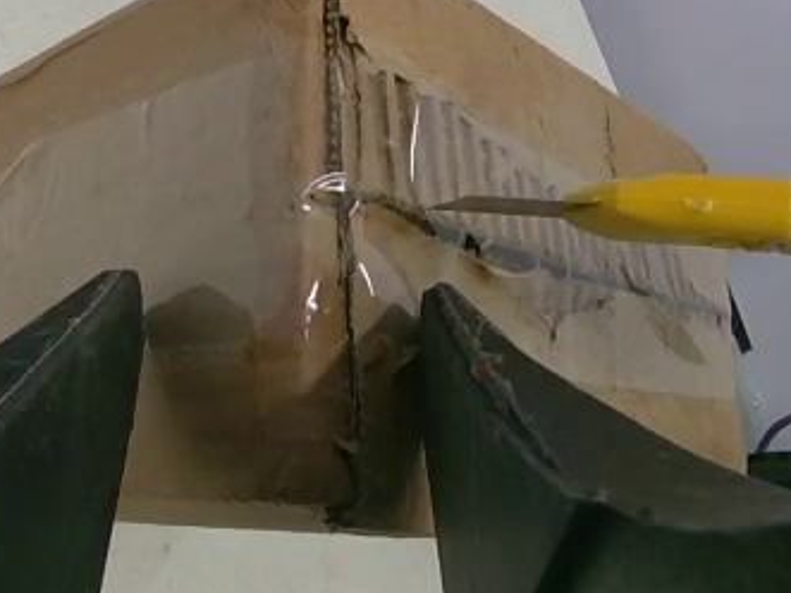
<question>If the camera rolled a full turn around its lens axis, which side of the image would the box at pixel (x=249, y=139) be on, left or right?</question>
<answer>left</answer>
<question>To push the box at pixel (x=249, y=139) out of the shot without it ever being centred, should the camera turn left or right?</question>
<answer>right</answer>
